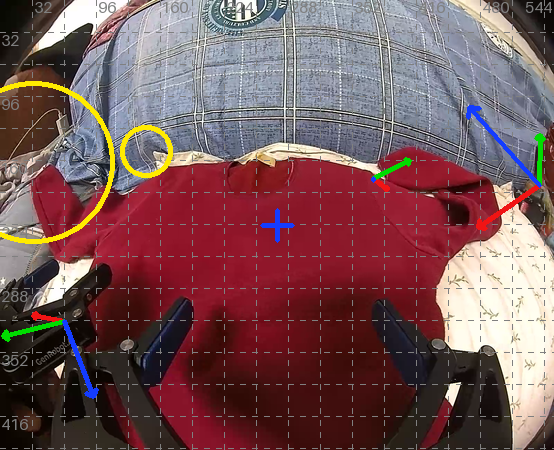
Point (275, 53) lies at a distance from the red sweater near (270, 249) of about 30.6 cm.
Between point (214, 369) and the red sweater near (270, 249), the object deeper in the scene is the red sweater near (270, 249).
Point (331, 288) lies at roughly 14.8 cm from the camera.
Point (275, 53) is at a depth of 24.4 cm.
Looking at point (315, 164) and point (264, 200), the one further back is point (315, 164).
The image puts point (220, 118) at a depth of 29.8 cm.
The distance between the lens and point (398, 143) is 28.1 cm.
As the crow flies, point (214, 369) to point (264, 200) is 17.7 cm.
